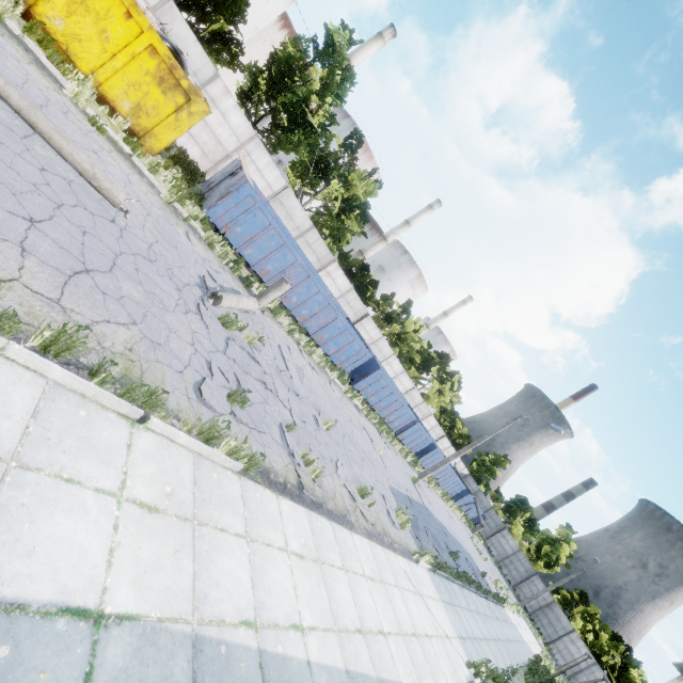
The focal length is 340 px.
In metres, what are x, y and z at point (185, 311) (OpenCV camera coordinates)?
(-3.30, -0.64, 7.22)

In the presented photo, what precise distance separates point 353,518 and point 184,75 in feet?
44.7

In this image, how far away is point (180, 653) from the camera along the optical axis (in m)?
3.08

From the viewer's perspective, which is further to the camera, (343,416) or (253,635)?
(343,416)

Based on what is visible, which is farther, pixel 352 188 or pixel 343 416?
pixel 352 188

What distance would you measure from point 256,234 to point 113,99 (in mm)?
5818

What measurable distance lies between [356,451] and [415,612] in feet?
17.7

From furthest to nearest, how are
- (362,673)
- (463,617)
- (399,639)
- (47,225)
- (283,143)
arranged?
(283,143)
(463,617)
(399,639)
(362,673)
(47,225)

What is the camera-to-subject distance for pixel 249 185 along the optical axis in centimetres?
1287

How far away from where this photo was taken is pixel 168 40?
10.5 metres

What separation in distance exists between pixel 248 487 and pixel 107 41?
40.4ft

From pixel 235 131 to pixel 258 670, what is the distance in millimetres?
20524

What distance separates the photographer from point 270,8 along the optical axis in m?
38.9

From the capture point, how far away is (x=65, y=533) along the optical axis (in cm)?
283

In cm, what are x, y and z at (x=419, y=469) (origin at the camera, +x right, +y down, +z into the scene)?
(667, 1085, 2905)

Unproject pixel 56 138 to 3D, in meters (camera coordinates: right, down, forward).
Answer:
(-5.16, -3.68, 6.18)

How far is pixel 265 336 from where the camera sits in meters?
11.3

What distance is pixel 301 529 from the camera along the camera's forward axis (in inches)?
244

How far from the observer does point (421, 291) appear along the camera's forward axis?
222 ft

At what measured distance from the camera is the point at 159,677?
2.82 meters

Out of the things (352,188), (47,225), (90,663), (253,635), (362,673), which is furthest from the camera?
(352,188)

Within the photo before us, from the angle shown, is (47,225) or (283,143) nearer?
(47,225)

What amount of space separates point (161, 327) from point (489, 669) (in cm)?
1354
